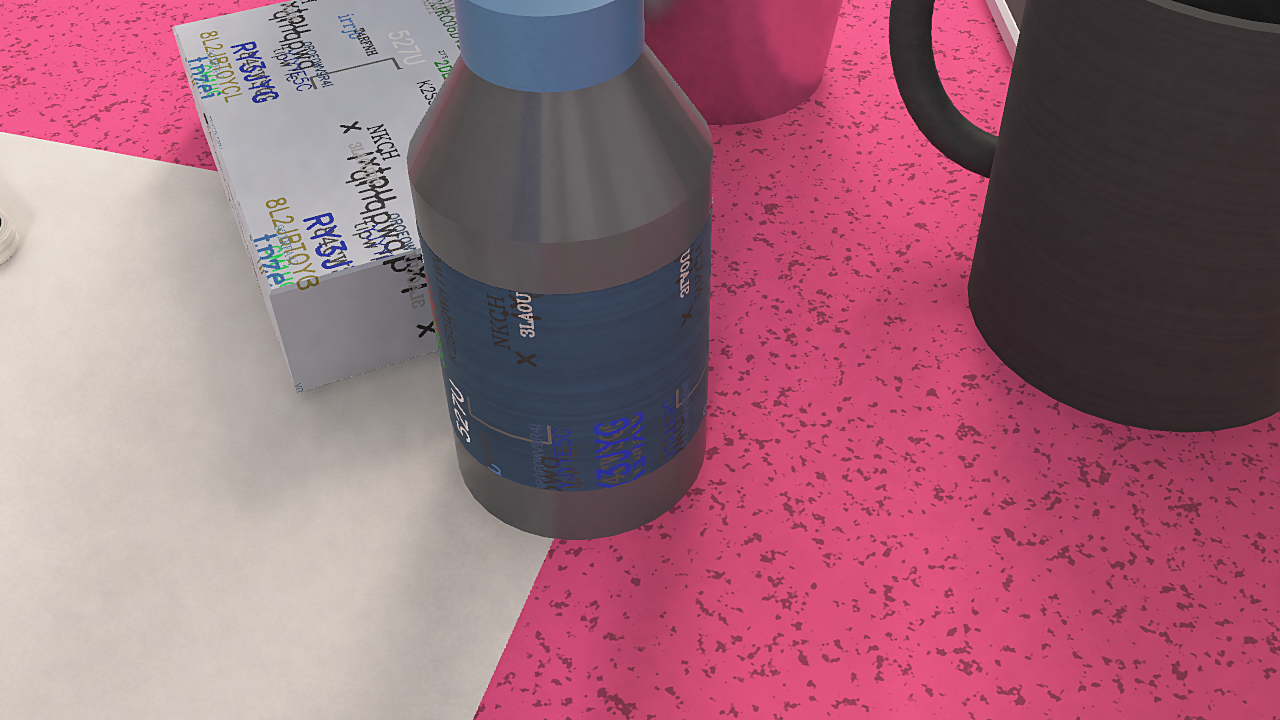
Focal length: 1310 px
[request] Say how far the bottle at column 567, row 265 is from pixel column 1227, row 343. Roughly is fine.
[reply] Approximately 138 millimeters.
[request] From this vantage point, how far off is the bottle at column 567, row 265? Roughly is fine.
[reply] It's roughly 211 millimeters from the lens.
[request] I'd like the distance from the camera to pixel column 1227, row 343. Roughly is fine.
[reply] Approximately 260 millimeters.
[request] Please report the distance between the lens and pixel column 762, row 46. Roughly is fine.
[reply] The camera is 344 millimeters from pixel column 762, row 46.
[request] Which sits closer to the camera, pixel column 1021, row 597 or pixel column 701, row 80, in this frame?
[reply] Pixel column 1021, row 597, I think.
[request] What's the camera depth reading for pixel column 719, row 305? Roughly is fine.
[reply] Maybe 310 millimeters.
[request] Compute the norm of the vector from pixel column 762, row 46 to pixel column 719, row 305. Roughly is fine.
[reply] 79 millimeters or so.
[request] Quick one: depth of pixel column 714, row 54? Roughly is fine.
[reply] Roughly 345 millimeters.
